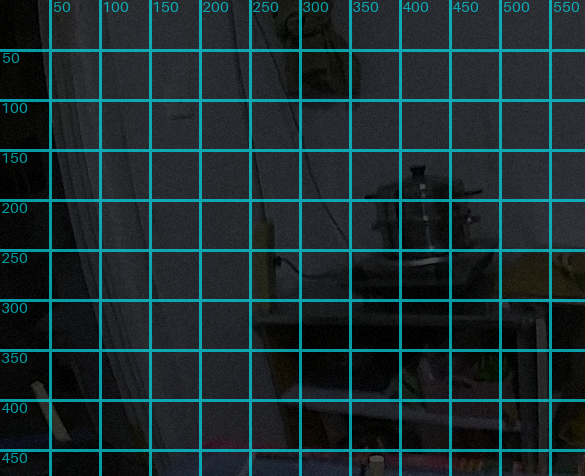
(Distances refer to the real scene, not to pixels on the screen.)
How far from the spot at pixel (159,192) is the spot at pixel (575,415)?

Around 4 feet, point to point.

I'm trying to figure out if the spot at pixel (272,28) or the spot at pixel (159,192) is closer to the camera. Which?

The spot at pixel (159,192), I think.

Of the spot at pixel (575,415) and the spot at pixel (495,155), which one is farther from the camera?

The spot at pixel (495,155), I'd say.

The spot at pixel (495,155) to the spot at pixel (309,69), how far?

I get 2 feet.

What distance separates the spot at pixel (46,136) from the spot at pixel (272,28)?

Just about 6 feet.

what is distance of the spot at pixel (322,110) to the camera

Somewhere near 6 feet.

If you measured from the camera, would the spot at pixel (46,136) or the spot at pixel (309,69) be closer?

The spot at pixel (309,69) is closer to the camera.

